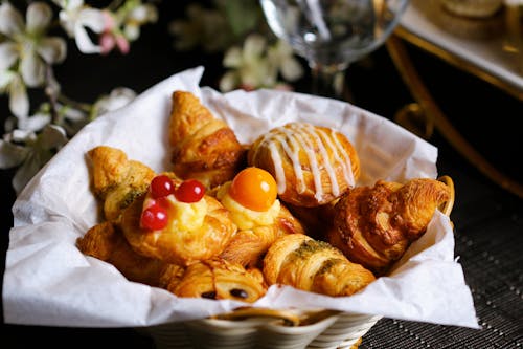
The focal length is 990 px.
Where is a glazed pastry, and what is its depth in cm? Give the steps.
Location: (385, 220)
Endpoints: (336, 246), (445, 184)
Apparent size = √((445 − 336)² + (246 − 184)²) = 125 px
True size ≈ 7.9 cm
Depth = focal length × true size / apparent size = 990 × 7.9 / 125 = 62.6 cm
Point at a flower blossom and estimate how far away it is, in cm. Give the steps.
Location: (258, 65)
Endpoints: (226, 67), (297, 62)
Apparent size = √((297 − 226)² + (67 − 62)²) = 71 px
True size ≈ 6.4 cm
Depth = focal length × true size / apparent size = 990 × 6.4 / 71 = 89.2 cm
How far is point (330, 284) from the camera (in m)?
0.576
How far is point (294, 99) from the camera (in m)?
0.723
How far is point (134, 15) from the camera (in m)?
0.808
